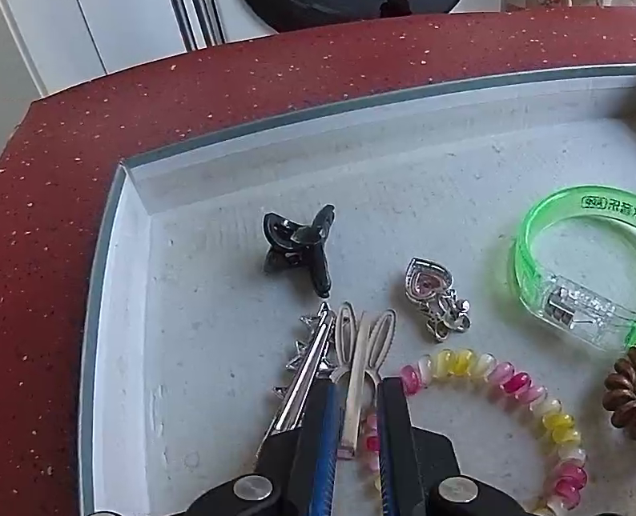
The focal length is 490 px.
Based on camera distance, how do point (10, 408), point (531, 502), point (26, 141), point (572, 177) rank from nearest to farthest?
point (531, 502) → point (10, 408) → point (572, 177) → point (26, 141)

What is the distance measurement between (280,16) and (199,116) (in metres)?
0.724

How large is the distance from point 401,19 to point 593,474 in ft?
1.120

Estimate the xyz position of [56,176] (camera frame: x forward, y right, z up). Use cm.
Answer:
(29.3, -17.5, 5.4)

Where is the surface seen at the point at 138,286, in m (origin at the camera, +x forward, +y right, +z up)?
(0.205, -0.078, -0.012)

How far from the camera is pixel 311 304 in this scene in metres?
0.190

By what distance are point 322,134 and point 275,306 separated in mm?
85

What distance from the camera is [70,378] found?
191mm

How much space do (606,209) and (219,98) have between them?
0.243m

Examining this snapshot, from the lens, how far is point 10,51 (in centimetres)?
58.0

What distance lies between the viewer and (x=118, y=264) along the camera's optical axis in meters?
0.193

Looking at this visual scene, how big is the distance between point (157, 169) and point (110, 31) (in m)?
0.857

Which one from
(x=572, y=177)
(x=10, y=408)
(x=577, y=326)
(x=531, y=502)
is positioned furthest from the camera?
(x=572, y=177)

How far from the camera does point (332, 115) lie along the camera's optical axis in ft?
0.725

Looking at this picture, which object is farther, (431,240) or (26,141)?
(26,141)

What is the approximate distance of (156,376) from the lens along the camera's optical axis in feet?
0.596

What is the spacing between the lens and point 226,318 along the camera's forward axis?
0.194 metres

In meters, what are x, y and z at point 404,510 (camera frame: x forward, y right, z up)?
(0.070, 0.013, -0.040)

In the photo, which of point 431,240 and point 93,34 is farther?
point 93,34

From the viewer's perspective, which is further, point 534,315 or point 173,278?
point 173,278

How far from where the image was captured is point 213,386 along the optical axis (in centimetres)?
17.5

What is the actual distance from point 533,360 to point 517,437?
2.9cm

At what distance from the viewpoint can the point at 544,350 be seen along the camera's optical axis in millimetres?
160
